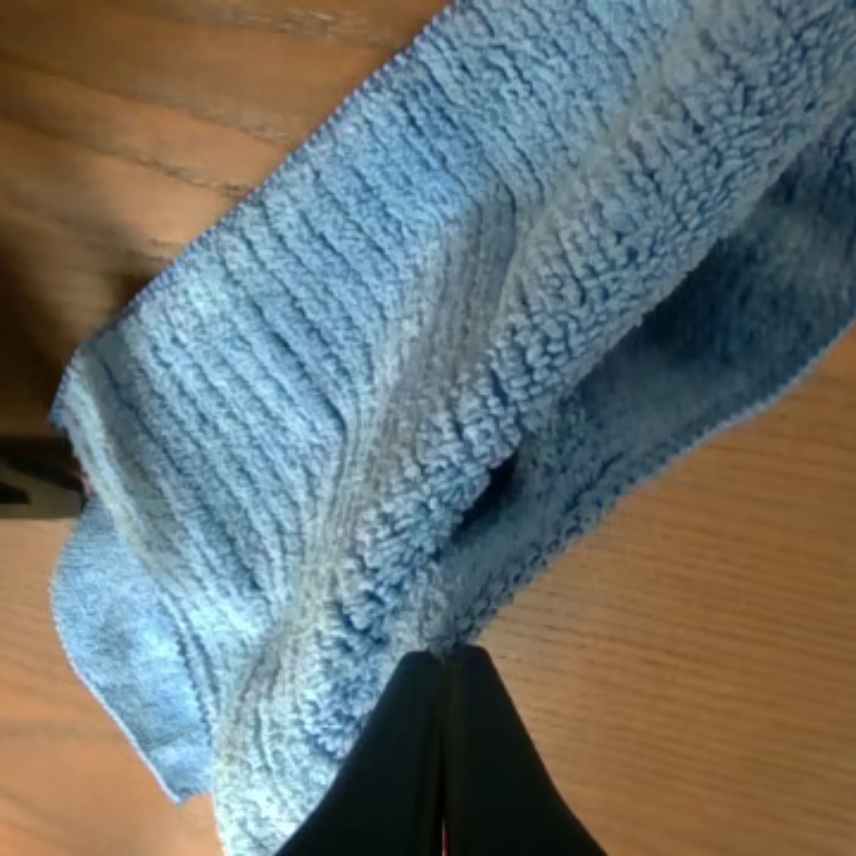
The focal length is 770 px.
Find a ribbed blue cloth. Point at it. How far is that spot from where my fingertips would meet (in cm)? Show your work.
Where the fingertips would meet: pixel (433, 708), depth ≈ 9.5 cm
Ribbed blue cloth: pixel (545, 265), depth ≈ 13.3 cm
Forward = object depth − fingertip depth = 13.3 − 9.5 = 3.8 cm
Right of the fingertips ≈ 1.9 cm
Down from the fingertips ≈ -6.2 cm
Straight-line distance = √(forward² + right² + down²) = √(3.8² + 1.9² + (-6.2)²) = 7.5 cm
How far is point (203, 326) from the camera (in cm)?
18.2
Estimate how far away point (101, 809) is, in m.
0.299
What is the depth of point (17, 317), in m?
0.205
